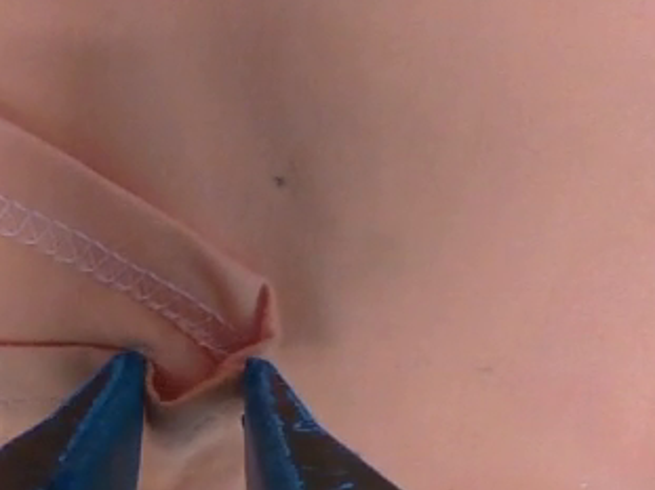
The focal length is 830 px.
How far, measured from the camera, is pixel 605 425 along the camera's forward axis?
0.210m

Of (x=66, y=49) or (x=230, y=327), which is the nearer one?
(x=66, y=49)

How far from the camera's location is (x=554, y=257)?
178 mm

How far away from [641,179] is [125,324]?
108 millimetres

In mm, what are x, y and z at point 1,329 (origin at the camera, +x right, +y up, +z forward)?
(-56, -14, 135)

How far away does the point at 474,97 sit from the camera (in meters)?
0.153

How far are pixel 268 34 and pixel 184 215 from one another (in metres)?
0.034

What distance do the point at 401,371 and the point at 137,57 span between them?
0.088 meters

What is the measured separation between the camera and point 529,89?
0.156 metres

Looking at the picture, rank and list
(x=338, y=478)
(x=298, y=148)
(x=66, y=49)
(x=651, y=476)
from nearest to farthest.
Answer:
(x=338, y=478) → (x=66, y=49) → (x=298, y=148) → (x=651, y=476)

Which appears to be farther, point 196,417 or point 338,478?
point 196,417

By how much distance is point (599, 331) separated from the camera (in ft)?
0.636

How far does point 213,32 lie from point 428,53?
0.126 ft

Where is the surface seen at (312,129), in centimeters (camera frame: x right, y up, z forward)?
(-0.3, 2.0, 14.3)

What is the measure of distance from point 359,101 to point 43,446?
0.080 m

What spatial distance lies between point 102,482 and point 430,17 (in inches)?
3.60

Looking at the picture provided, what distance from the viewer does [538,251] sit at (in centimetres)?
17.6

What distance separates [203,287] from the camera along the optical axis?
14.5cm

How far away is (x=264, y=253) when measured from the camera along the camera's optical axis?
5.97 inches

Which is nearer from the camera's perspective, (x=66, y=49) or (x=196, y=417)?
(x=66, y=49)

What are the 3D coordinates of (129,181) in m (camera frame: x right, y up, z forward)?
(-0.033, 0.011, 0.135)

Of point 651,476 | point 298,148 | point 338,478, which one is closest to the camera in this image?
point 338,478

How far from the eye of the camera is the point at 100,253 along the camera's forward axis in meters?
0.135
